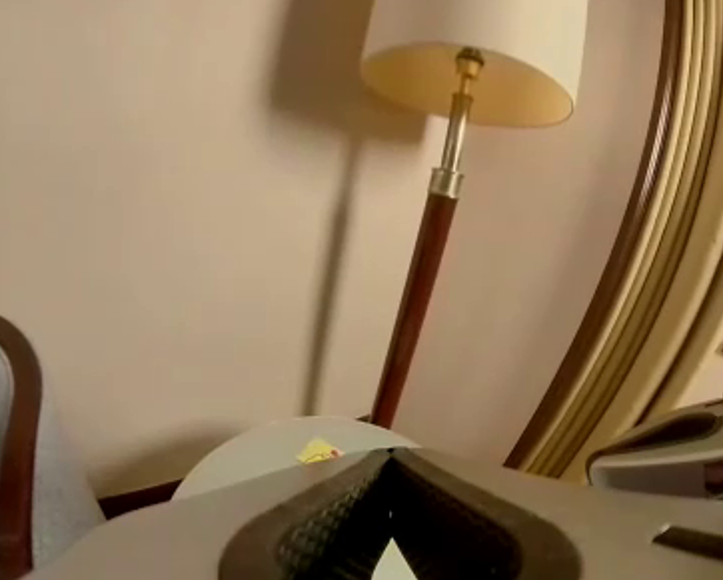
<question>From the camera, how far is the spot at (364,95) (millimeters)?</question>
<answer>685 millimeters</answer>
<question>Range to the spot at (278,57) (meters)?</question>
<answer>0.530 meters</answer>
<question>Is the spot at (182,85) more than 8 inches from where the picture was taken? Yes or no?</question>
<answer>yes</answer>
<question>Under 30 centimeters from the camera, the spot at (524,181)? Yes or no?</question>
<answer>no</answer>
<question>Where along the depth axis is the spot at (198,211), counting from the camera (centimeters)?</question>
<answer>57.1 centimeters</answer>
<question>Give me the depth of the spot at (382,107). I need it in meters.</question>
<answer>0.731 meters</answer>
